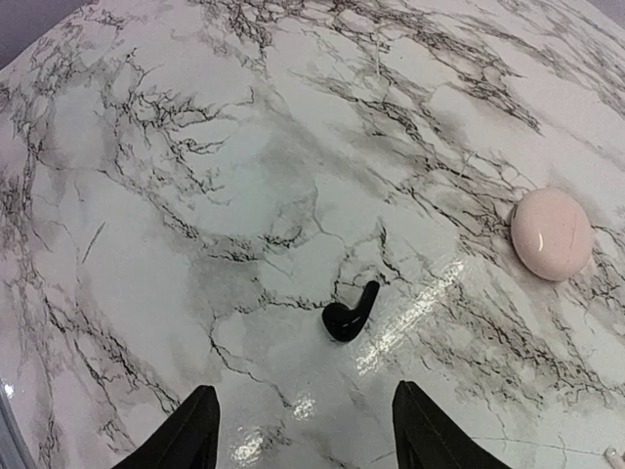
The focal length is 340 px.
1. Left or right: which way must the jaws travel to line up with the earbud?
Right.
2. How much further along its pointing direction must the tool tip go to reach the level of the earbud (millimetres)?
45 millimetres.
